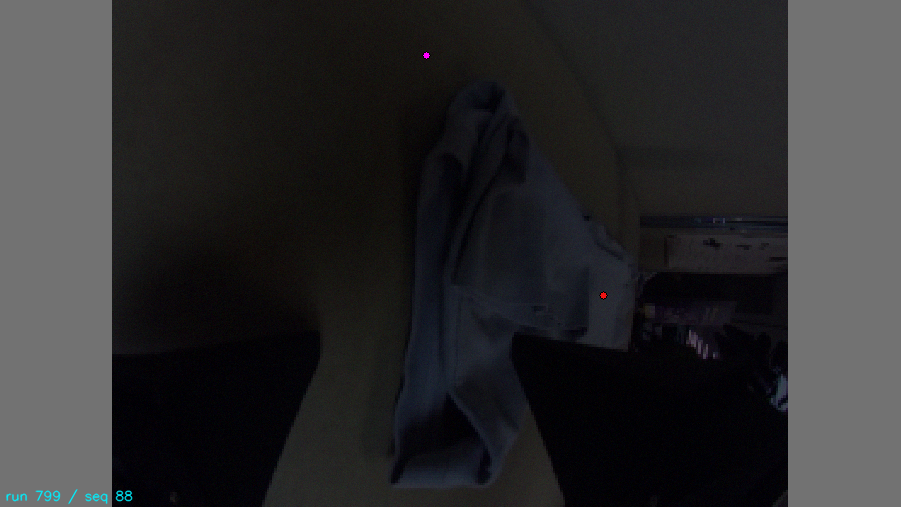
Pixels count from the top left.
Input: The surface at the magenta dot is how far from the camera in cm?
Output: About 15.5 cm.
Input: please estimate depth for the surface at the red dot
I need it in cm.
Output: About 39.6 cm.
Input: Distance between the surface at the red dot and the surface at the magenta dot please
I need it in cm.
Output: About 36.2 cm.
